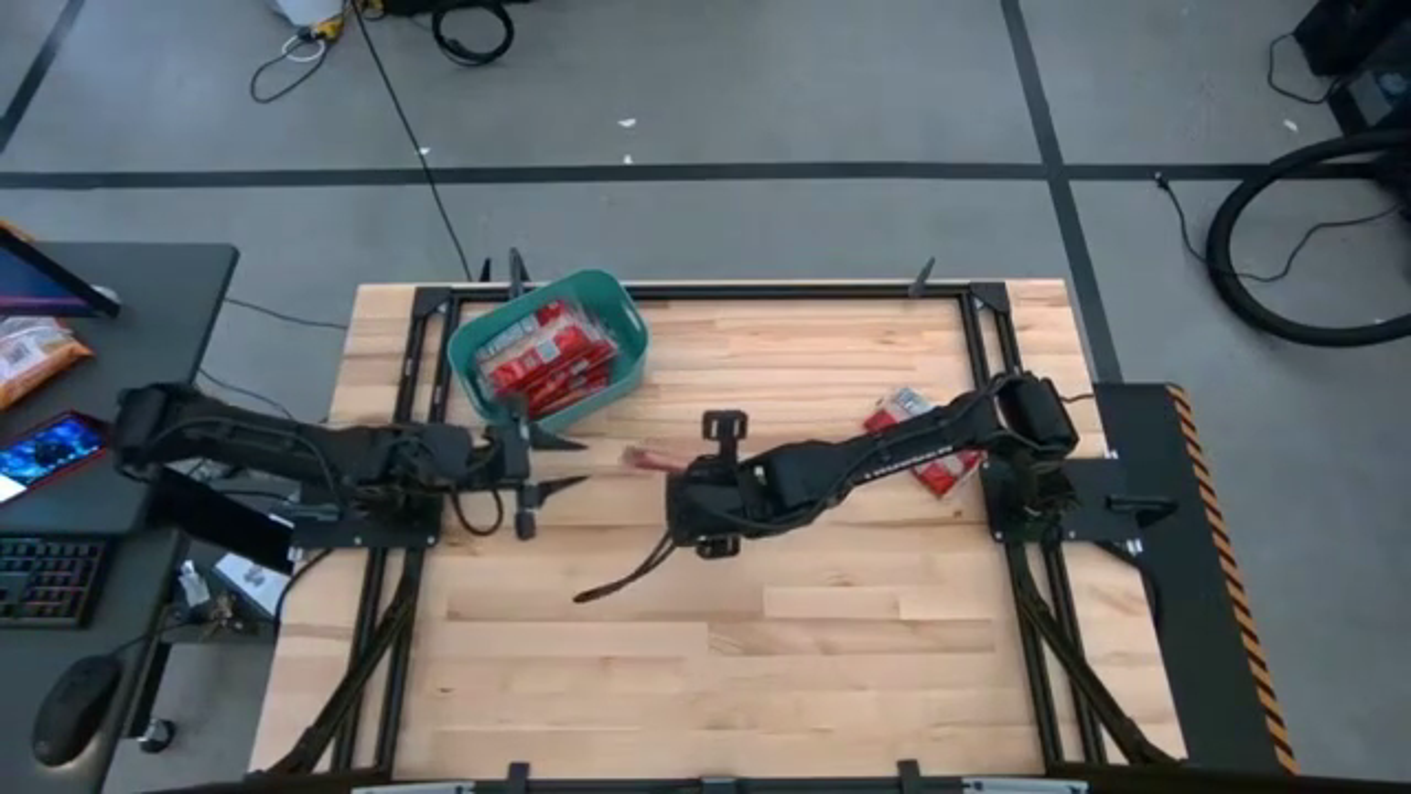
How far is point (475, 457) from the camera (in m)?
0.838
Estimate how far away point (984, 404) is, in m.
0.662
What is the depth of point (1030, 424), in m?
0.687
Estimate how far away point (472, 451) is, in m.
0.839
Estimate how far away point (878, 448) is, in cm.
68.2
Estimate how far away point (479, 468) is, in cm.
83.7
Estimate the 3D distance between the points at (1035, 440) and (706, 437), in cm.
35.2
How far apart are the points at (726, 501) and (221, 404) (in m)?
0.560
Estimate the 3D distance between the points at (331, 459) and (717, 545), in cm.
45.4
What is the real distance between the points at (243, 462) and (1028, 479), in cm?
96.5
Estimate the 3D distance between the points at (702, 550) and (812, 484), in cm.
22.1
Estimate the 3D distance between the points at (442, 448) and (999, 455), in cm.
57.6
